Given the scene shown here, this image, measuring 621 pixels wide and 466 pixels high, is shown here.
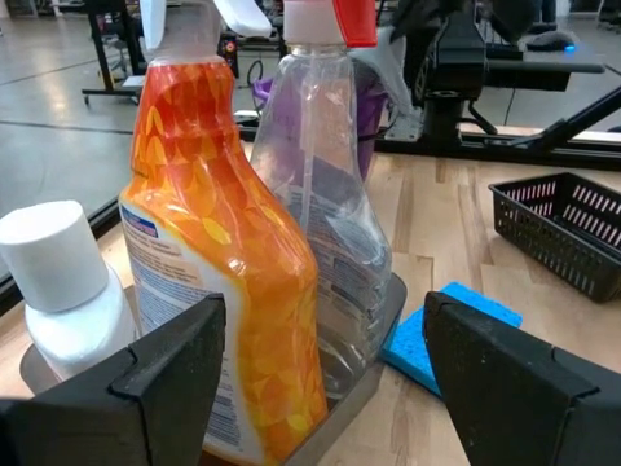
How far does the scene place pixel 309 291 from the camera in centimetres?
20.0

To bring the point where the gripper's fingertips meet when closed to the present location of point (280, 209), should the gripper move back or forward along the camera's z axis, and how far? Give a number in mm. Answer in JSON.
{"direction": "forward", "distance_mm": 92}

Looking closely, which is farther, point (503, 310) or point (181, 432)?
point (503, 310)

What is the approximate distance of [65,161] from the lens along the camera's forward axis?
2801mm

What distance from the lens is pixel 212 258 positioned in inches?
7.11

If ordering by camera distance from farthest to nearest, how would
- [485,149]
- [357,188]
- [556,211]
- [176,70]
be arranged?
[485,149], [556,211], [357,188], [176,70]

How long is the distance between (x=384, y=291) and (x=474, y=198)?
13.59 inches

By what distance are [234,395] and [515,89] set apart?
3.498 feet

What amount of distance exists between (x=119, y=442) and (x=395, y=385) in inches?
10.67

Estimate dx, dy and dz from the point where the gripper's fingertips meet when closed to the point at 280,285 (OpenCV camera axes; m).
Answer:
(-0.018, 0.003, 0.075)

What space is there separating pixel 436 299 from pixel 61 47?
268.31 inches

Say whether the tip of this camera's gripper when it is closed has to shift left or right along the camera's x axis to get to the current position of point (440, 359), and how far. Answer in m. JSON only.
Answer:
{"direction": "right", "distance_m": 0.026}

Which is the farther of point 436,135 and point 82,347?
point 436,135

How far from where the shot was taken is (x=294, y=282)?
18.8cm

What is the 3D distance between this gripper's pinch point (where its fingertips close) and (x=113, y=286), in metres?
0.082

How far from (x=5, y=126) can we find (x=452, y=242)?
415.5 centimetres

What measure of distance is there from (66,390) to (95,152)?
129.95 inches

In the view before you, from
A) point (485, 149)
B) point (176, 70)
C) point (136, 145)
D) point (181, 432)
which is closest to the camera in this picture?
point (181, 432)

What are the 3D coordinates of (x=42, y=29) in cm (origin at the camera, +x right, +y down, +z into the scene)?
(-403.6, -306.5, 605.6)

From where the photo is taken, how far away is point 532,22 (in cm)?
37.5

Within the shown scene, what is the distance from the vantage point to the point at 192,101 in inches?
7.14

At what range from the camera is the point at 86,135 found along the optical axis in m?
3.235

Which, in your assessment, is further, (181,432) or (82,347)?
(82,347)

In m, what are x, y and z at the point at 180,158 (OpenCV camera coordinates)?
(-0.059, -0.033, 0.186)

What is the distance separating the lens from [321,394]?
229 mm

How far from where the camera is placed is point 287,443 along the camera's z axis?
0.685 ft

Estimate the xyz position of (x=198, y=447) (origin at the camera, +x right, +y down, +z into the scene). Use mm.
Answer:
(-23, 44, 84)
